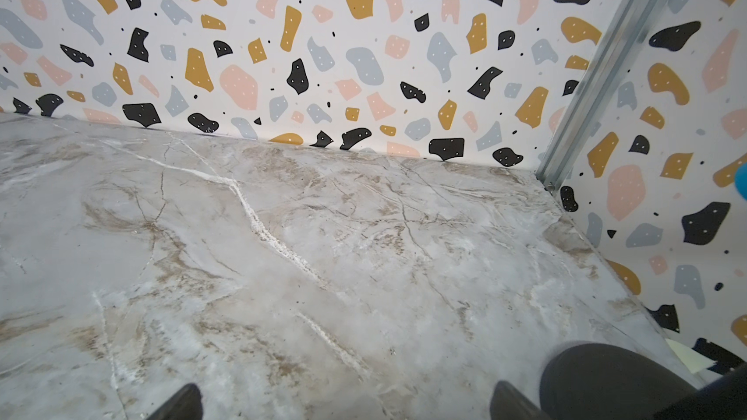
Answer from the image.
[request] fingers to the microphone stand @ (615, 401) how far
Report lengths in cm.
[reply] The fingertips are 19.6 centimetres from the microphone stand @ (615, 401).
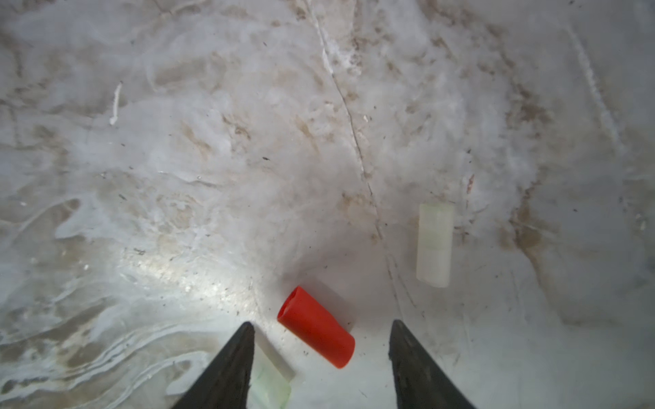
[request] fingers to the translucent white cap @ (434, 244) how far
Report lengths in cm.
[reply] The fingertips are 6.8 centimetres from the translucent white cap @ (434, 244).
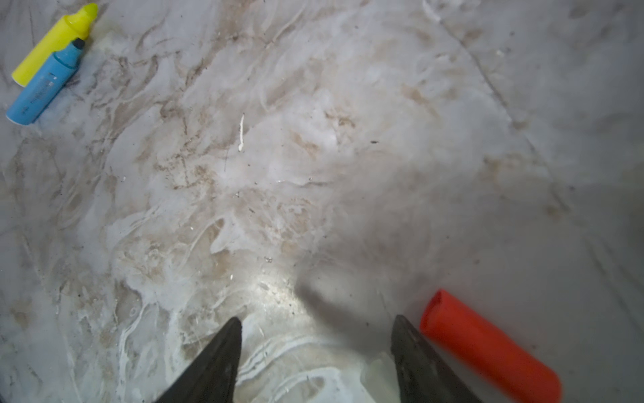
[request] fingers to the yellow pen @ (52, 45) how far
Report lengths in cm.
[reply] The fingertips are 28.3 centimetres from the yellow pen @ (52, 45).
